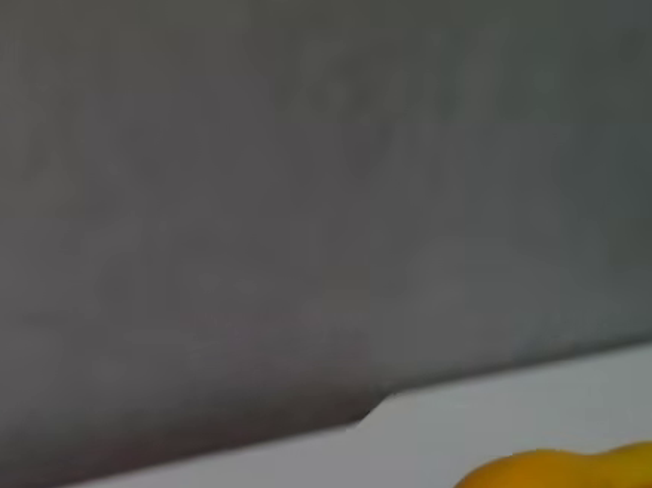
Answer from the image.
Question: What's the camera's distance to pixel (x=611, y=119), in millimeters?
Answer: Approximately 667 mm.

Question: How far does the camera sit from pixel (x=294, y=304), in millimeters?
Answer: I'd estimate 588 mm.

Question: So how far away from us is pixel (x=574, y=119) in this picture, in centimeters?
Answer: Somewhere near 65 cm.

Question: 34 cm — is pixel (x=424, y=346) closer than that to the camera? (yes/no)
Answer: No.

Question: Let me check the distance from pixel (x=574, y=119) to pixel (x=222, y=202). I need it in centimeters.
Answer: I get 27 cm.

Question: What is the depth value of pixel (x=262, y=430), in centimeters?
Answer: I'd say 62 cm.

